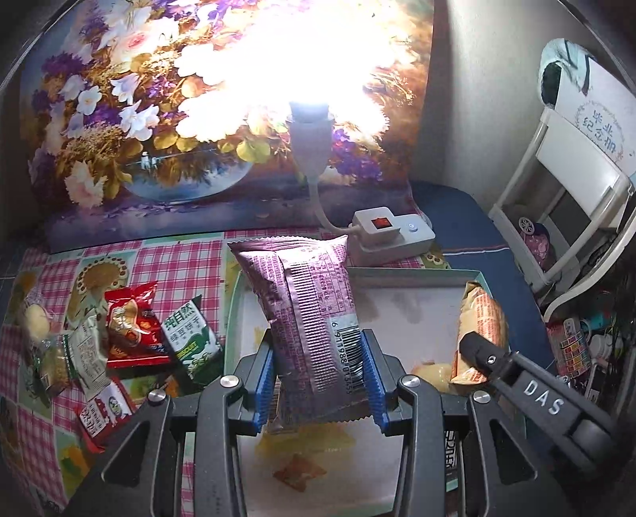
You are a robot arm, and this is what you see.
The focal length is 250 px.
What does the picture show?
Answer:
A black gripper with blue pads holds a purple packet over a tray, with other small packets on a checked cloth, a bright lamp and a floral picture behind.
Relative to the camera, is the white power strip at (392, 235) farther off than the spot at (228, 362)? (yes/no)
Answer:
yes
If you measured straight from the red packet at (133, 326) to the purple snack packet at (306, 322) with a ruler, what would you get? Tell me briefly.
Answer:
Close to 181 millimetres.
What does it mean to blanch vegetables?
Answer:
Boil briefly, then chill in ice water.
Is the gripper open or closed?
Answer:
The gripper is closed on a packet.
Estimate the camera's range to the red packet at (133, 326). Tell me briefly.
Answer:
Roughly 174 millimetres.
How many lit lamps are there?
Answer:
There is one lit lamp.
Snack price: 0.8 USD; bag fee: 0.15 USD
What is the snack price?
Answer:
0.8 USD
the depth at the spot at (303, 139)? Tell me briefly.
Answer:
I'd say 159 millimetres.
